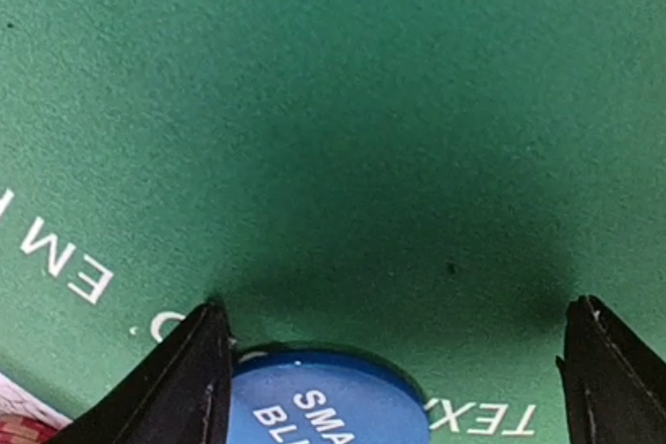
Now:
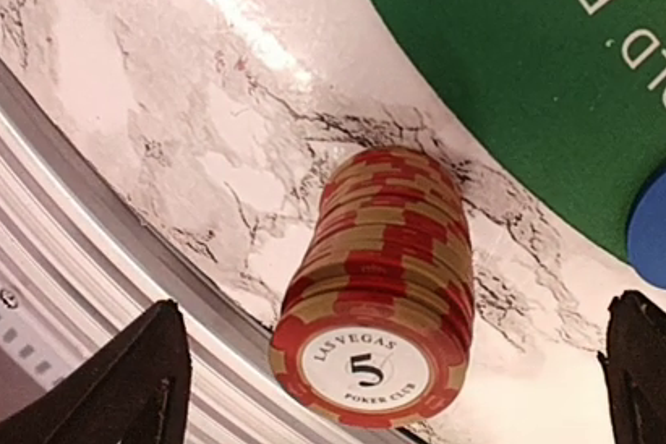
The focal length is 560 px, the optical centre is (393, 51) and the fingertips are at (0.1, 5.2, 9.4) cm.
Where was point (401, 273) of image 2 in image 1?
out of view
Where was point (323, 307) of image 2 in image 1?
out of view
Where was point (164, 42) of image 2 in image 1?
out of view
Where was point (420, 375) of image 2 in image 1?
out of view
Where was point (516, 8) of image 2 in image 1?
[18, 304]
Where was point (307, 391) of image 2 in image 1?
out of view
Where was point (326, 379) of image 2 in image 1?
out of view
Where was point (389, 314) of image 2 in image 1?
out of view
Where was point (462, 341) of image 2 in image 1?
out of view
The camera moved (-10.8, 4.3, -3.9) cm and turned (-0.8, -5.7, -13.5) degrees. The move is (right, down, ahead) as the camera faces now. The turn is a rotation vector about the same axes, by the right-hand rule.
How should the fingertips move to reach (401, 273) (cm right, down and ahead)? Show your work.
Match in image 1: out of view, so can't triangulate
Estimated depth ≈ 9.9 cm
Right of the camera ≈ 0.1 cm
Down from the camera ≈ 4.1 cm
From the fingertips = (right, down, depth) - fingertips = (0.1, 4.1, 9.9) - (0.1, 5.2, 9.4) = (0.0, -1.1, 0.5) cm
If I closed now, would that point be between the fingertips? maybe
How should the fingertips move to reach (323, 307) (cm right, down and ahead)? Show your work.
Match in image 1: out of view, so can't triangulate
Estimated depth ≈ 9.5 cm
Right of the camera ≈ -1.3 cm
Down from the camera ≈ 4.7 cm
From the fingertips = (right, down, depth) - fingertips = (-1.3, 4.7, 9.5) - (0.1, 5.2, 9.4) = (-1.4, -0.5, 0.1) cm
If I closed now, would that point be between the fingertips? yes
